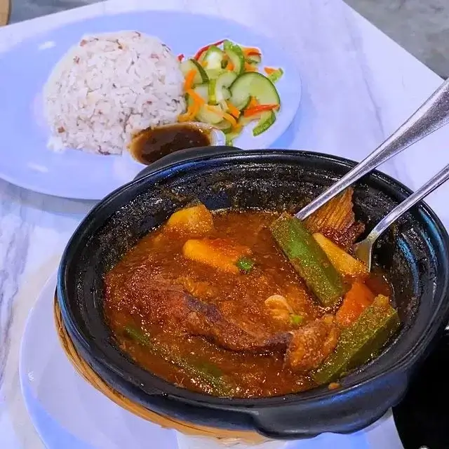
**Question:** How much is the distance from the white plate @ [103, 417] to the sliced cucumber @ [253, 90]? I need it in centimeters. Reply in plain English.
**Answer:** The distance of the white plate @ [103, 417] from the sliced cucumber @ [253, 90] is about 38.0 cm.

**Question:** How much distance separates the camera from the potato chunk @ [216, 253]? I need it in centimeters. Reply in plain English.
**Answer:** From where the picture was taken, the potato chunk @ [216, 253] is about 54.0 cm away.

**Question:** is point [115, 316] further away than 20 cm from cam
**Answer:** Yep

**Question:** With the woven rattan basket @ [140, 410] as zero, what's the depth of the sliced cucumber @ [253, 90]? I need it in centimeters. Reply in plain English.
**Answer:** Along the optical axis, the sliced cucumber @ [253, 90] lies beyond the woven rattan basket @ [140, 410] by 36.2 cm.

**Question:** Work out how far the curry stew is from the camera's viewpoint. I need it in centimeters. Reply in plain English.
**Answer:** The image puts the curry stew at a depth of 51.3 cm.

